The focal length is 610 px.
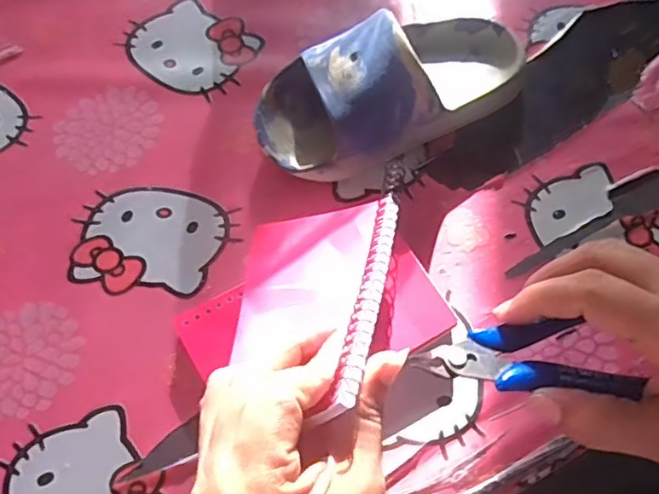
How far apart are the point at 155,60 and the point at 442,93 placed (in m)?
0.196

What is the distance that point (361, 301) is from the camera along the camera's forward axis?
270mm

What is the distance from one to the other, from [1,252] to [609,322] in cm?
33.5

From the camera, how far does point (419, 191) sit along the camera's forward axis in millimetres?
373

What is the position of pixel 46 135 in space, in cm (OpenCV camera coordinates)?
(-17.7, -6.9, 41.1)

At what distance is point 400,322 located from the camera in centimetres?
32.1

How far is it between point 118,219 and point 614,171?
30.8cm

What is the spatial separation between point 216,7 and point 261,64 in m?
0.061

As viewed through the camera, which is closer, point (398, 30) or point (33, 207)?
point (398, 30)

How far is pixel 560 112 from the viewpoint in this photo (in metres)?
0.390

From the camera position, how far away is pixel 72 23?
448 millimetres

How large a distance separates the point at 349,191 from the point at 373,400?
0.168 meters

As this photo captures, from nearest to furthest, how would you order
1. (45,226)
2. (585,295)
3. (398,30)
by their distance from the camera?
(585,295), (398,30), (45,226)

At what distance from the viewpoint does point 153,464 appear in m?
0.316

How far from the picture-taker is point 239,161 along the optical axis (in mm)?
393

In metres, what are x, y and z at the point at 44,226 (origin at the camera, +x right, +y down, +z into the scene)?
(-0.167, -0.010, 0.381)

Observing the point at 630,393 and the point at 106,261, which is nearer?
the point at 630,393

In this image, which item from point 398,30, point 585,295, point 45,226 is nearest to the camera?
point 585,295

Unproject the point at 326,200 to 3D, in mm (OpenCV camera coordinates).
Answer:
(1, -28, 377)

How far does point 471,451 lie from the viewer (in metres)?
0.304

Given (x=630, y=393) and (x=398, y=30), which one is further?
(x=398, y=30)

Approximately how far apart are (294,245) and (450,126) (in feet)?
0.404

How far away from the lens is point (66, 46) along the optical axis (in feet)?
1.441
